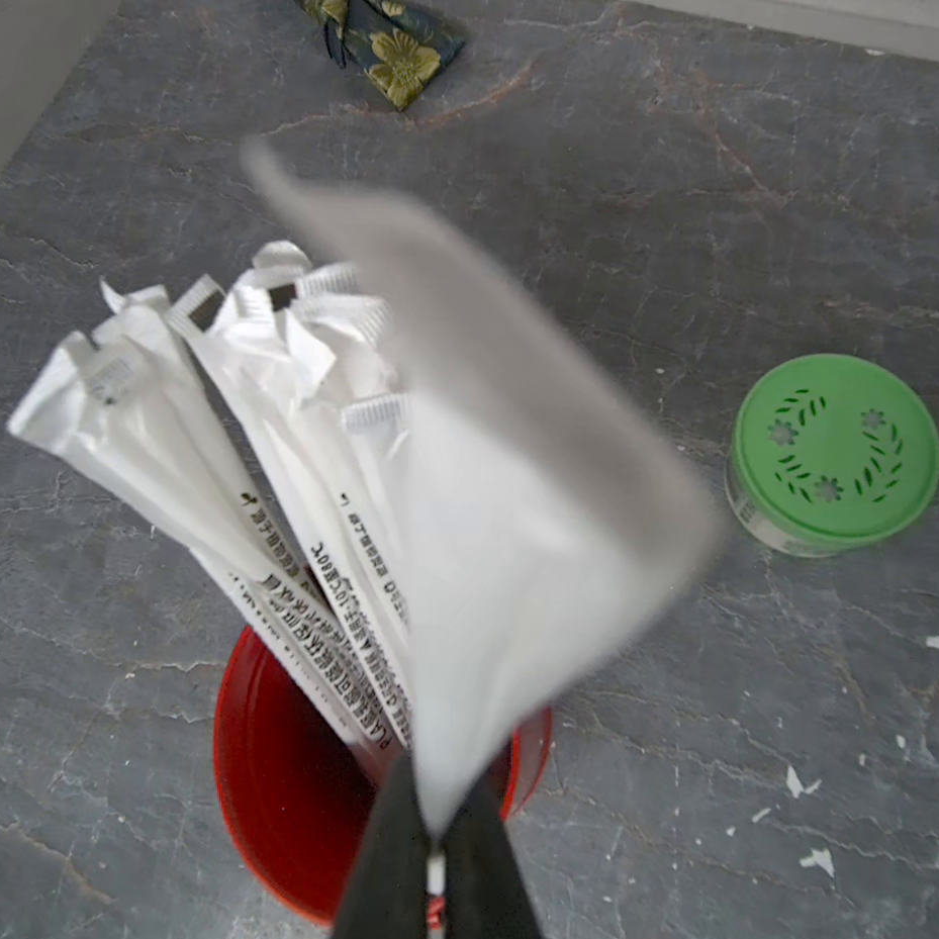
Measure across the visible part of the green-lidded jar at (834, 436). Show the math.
Real size ≈ 7.0 cm
Opposite edges: (834, 354), (834, 554)
Size in the image = 554 - 354 = 200 px
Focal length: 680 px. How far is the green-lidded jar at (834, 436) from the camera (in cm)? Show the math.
Depth = focal length × real size / size in the image = 680 × 7.0 / 200 = 23.8 cm
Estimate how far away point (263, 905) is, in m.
0.29
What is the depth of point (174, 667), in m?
0.34
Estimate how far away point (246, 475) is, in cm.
16.8
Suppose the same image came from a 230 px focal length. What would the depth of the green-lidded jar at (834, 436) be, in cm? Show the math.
Depth = focal length × real size / size in the image = 230 × 7.0 / 200 = 8.1 cm
